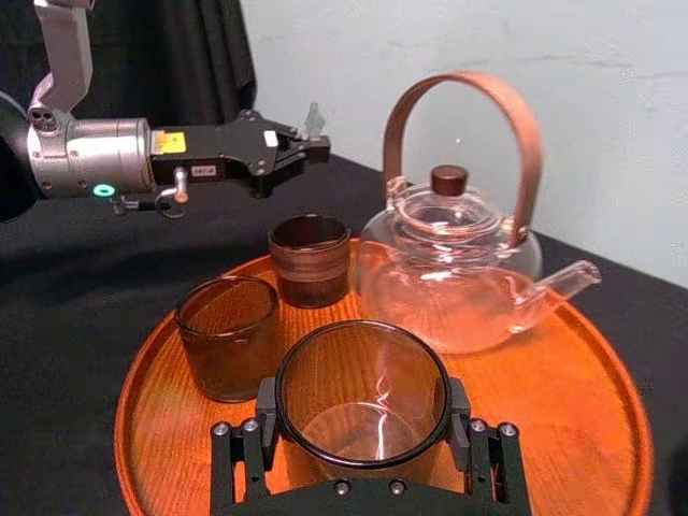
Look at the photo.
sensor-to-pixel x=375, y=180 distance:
67.5 cm
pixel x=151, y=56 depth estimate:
90.9 cm
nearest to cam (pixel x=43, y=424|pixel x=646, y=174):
pixel x=43, y=424
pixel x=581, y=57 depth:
40.2 cm
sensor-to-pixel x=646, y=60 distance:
36.2 cm
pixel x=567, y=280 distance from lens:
26.1 cm
